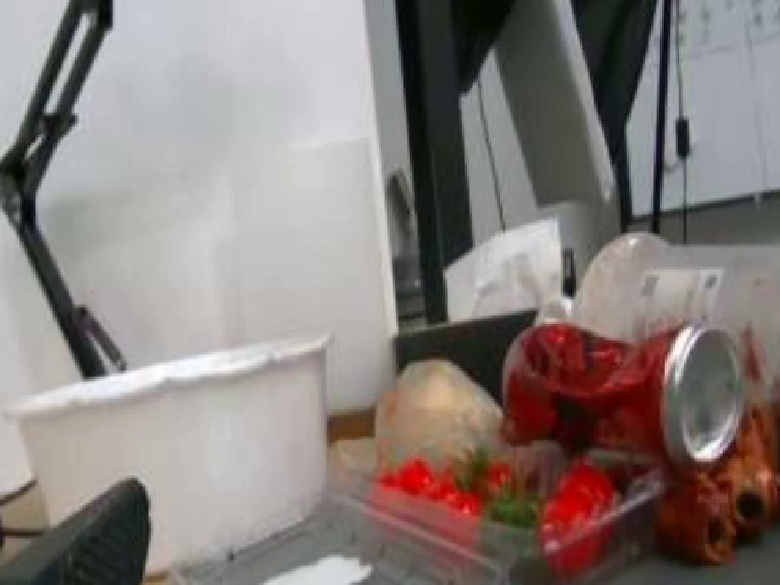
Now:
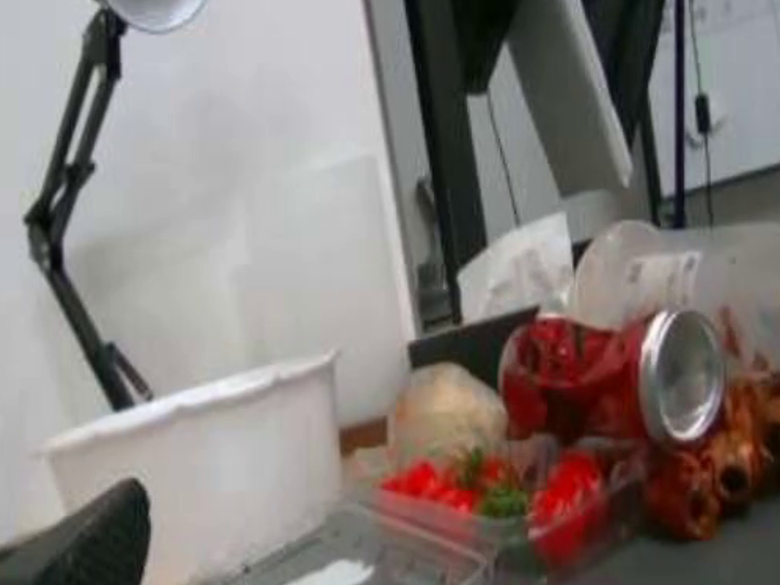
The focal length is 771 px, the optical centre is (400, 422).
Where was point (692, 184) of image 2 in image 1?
[667, 206]
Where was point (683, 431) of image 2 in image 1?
[701, 452]
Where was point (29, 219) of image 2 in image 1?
[0, 167]
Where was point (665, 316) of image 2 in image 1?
[690, 333]
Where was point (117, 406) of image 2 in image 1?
[88, 372]
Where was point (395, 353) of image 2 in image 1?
[378, 344]
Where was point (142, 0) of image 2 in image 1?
out of view
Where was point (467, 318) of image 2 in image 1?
[454, 316]
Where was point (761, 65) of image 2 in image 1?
[735, 97]
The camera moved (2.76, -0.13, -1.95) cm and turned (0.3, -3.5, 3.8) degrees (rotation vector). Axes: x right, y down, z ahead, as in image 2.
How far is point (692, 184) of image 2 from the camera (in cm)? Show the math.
Match in image 1: (667, 206)
Lens distortion: small, but non-square pixels can throw off triangulation
Estimated depth ≈ 256.2 cm
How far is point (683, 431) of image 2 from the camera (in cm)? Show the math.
Match in image 1: (701, 452)
Lens distortion: small
Corrected for the turn = (701, 452) rotated by (-0.3, 3.5, -3.8) degrees = (758, 435)
Parallax in x = 758 - 683 = 75 px
Pixels from centre = 758 - 400 = 358 px
Depth = (focal length · move right - pixels from centre · move ahead) / parallax = (771 · 2.76 - 358 · (-1.95)) / 75 = (2127.96 - (-698.1)) / 75 = 2826.06 / 75 = 37.7 cm
